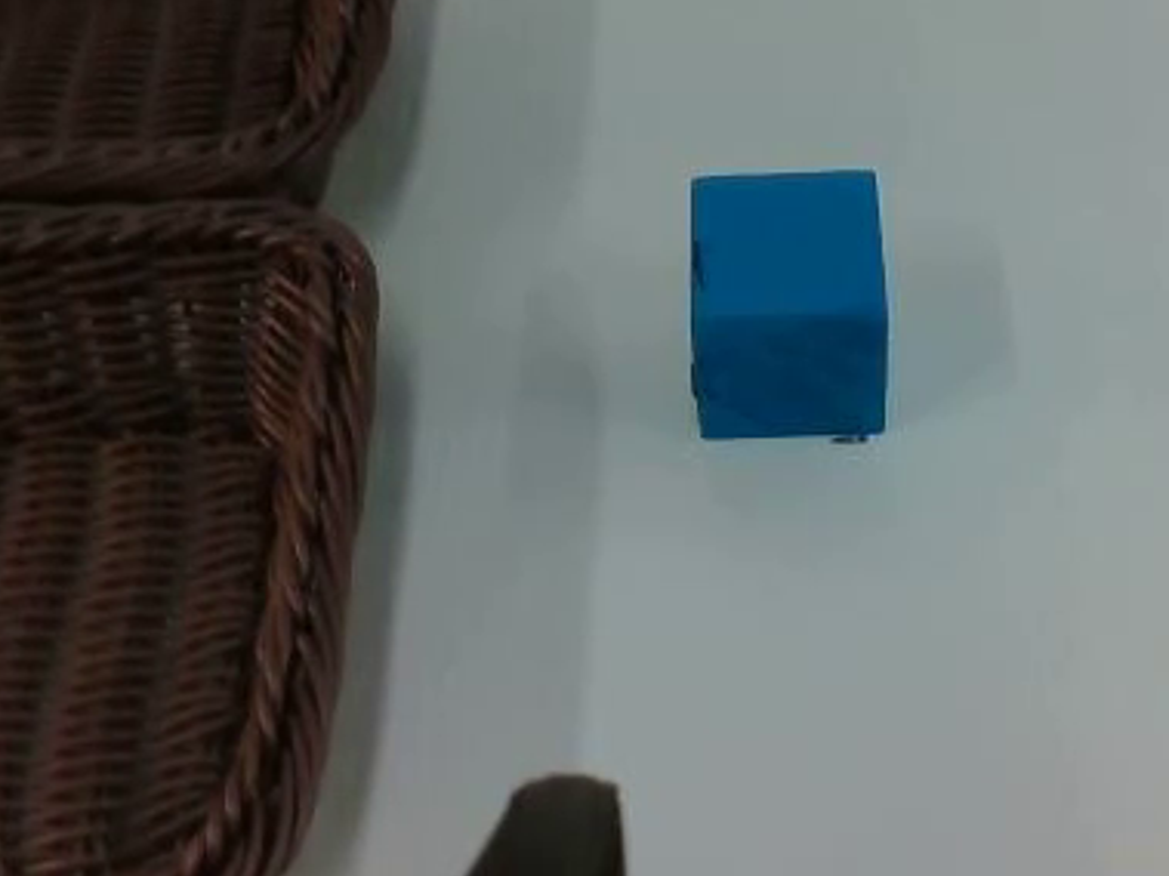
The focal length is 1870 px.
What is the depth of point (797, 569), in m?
0.460
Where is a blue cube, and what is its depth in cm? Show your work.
Location: (784, 300)
Edges: (787, 174), (792, 436)
Size in pixels = √((792 − 787)² + (436 − 174)²) = 262 px
Actual size ≈ 6.7 cm
Depth = focal length × actual size ÷ size in pixels = 1870 × 6.7 ÷ 262 = 47.8 cm
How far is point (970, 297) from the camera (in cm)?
51.4
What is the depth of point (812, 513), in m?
0.470
